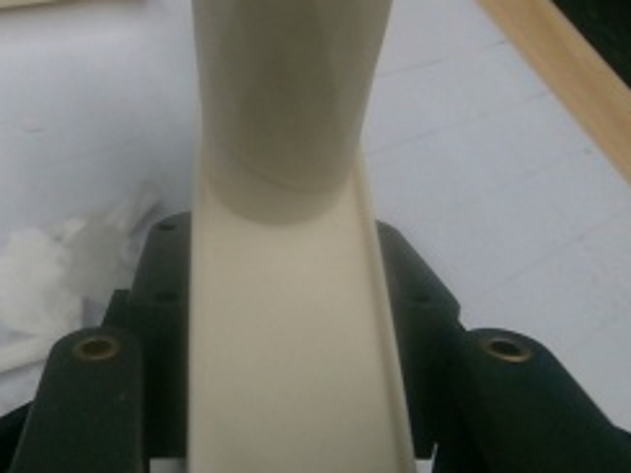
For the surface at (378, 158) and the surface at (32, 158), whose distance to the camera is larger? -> The surface at (378, 158)
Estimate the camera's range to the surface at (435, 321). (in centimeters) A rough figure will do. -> 9 centimeters
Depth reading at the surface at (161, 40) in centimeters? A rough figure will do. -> 19 centimeters
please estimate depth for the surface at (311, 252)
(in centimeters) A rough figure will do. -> 9 centimeters
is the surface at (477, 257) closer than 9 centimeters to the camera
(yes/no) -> No
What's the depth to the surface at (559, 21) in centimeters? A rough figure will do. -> 35 centimeters
